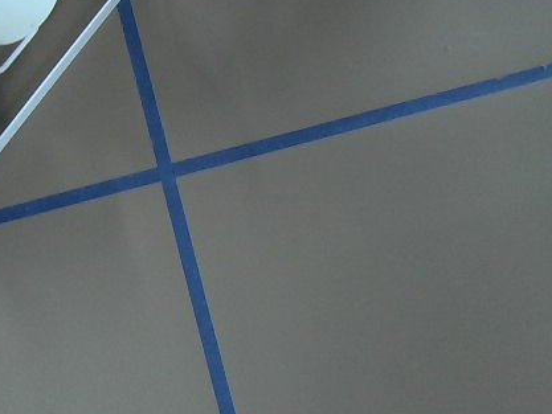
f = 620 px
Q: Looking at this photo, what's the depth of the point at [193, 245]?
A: 404 mm
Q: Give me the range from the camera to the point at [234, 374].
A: 406 mm
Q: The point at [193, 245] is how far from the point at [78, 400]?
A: 124 mm
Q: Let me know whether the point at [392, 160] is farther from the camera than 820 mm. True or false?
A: False
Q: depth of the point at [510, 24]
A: 423 mm
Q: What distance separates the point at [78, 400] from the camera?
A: 397 mm
